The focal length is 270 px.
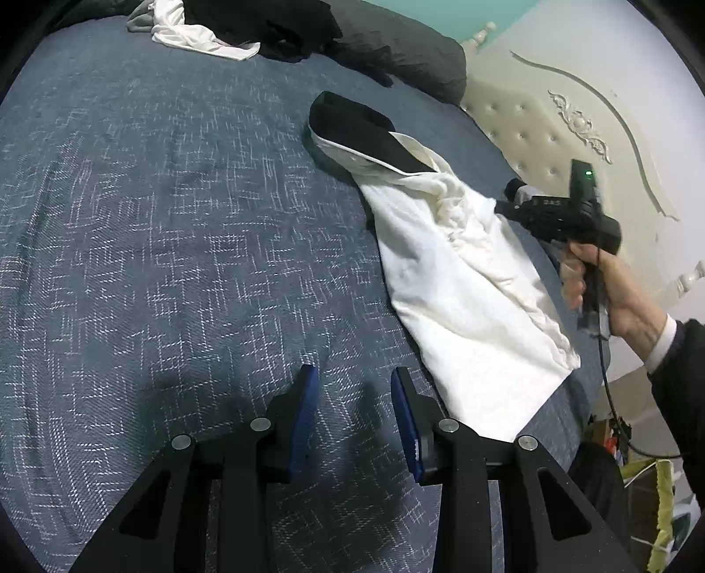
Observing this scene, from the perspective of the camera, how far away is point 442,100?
83.4 cm

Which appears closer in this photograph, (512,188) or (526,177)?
(512,188)

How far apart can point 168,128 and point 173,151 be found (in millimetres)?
33

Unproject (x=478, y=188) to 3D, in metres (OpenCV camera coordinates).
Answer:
(0.258, -0.227, 0.484)

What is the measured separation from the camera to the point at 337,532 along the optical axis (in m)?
0.092

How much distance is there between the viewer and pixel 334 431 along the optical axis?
0.119 m

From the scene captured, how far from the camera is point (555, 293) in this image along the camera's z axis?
1.467 ft

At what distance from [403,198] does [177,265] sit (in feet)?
0.544

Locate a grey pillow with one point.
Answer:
[406,48]

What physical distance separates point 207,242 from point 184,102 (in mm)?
165

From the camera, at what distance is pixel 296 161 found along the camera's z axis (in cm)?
19.4

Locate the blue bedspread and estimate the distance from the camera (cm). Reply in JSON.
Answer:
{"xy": [176, 229], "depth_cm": 11.8}

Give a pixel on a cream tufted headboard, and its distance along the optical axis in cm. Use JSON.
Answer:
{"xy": [550, 128], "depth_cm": 67.0}

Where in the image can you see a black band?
[360,136]

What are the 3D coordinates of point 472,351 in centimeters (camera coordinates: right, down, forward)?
(9.0, 3.9, 18.7)

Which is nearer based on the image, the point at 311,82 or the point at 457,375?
the point at 457,375

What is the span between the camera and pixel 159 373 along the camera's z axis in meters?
0.088

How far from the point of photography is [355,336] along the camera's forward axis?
0.152 meters

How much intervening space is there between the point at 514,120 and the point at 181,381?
1.252 metres

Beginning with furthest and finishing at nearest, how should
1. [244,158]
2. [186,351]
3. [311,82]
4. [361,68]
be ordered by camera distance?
[361,68], [311,82], [244,158], [186,351]

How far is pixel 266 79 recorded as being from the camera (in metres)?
0.256
